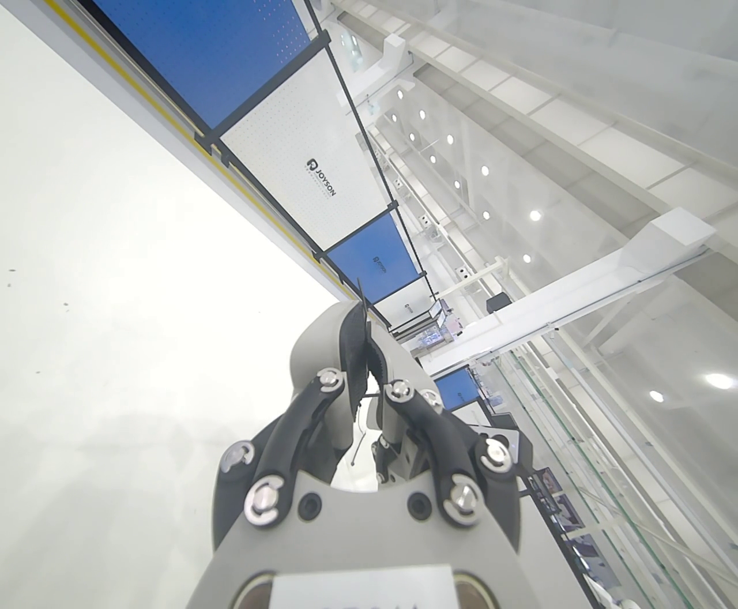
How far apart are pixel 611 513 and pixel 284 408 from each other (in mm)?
6300

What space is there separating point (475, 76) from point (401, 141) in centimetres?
289.0

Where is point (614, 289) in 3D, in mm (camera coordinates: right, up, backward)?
(3093, 390, -3172)

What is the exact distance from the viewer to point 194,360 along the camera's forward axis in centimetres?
23.4

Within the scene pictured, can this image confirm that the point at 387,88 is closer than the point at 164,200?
No

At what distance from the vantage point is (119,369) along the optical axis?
0.18 metres

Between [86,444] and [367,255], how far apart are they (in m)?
2.91

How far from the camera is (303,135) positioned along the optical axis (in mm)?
1845

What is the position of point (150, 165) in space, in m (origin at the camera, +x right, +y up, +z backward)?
(-0.259, 0.188, -0.309)

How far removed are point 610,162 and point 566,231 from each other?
1194 millimetres

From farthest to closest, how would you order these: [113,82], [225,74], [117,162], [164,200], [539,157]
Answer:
1. [539,157]
2. [225,74]
3. [113,82]
4. [164,200]
5. [117,162]

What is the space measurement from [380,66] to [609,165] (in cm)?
474.5

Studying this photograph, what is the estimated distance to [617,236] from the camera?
11.602 feet

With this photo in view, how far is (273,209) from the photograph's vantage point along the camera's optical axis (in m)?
2.29

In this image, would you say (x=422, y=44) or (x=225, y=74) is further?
(x=422, y=44)

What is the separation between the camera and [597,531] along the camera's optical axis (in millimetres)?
4012

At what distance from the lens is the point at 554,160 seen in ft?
13.16

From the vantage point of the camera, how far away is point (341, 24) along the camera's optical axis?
5.25 m

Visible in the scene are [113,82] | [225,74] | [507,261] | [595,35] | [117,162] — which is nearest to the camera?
[117,162]

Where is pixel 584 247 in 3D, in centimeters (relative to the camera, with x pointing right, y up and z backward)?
(343.2, 114.7, -401.8)

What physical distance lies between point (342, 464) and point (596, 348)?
19.878ft

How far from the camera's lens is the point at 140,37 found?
4.549ft
